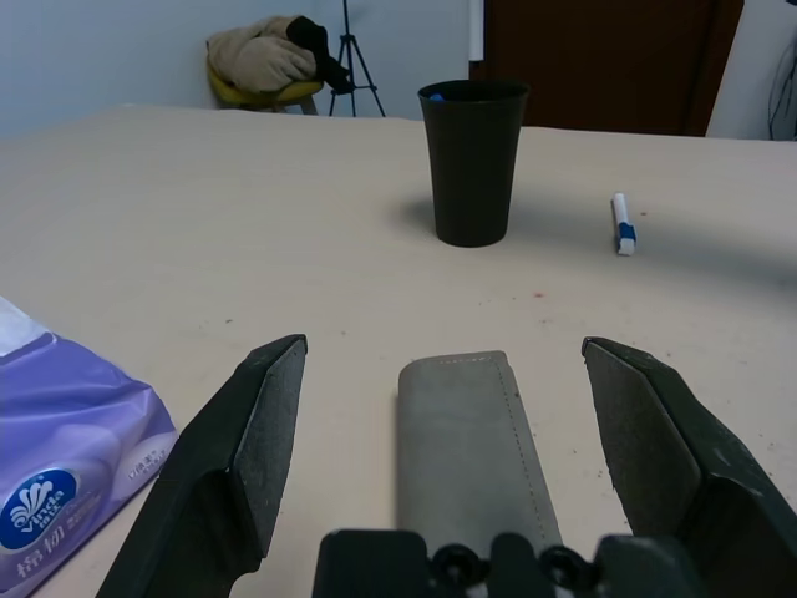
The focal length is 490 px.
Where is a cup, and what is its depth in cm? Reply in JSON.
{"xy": [472, 158], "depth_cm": 34.7}
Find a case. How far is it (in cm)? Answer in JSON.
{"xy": [472, 439], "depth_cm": 20.2}
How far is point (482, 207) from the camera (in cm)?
37.4
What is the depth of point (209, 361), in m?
0.30
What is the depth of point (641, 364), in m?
0.10
